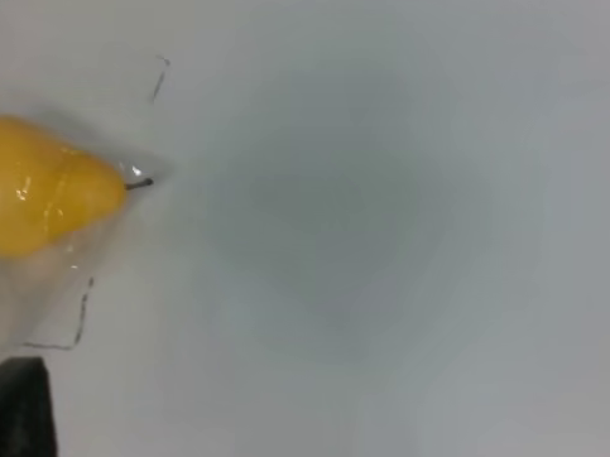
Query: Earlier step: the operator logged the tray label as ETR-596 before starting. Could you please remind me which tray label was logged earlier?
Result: The tray label logged earlier was ETR-596.
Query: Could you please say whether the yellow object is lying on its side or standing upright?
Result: The yellow object is lying on its side.
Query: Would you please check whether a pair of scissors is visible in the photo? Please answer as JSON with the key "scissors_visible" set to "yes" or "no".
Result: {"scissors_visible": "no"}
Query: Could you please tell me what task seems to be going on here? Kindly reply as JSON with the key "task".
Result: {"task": "possibly picking up or placing a yellow pear-shaped object on a light surface"}
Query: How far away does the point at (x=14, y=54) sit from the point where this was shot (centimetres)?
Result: 53
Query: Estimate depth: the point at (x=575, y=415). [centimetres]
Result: 41
